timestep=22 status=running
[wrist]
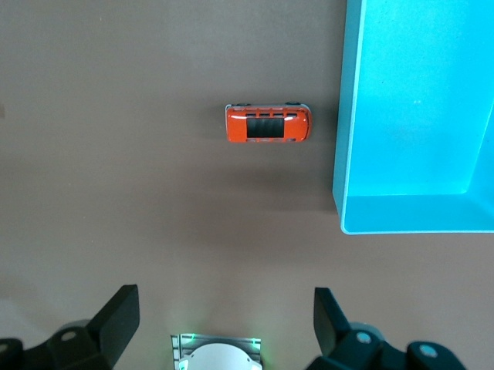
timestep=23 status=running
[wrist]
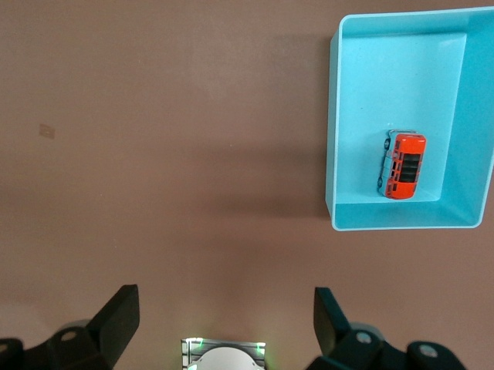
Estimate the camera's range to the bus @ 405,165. Approximately 49.3 centimetres
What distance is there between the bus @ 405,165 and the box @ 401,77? Approximately 15.5 centimetres
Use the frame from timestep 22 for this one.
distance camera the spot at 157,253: Approximately 56.7 centimetres
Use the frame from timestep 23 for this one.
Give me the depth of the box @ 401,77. Approximately 51.2 centimetres
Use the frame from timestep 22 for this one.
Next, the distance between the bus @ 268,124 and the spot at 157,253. Approximately 33.3 centimetres
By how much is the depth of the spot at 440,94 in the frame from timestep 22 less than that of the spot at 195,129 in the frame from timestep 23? 12.6 centimetres
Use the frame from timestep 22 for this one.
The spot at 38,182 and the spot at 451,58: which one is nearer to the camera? The spot at 451,58
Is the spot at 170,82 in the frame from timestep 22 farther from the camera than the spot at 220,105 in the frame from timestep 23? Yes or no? No
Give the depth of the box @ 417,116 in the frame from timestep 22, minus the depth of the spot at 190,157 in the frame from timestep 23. -12.8 centimetres
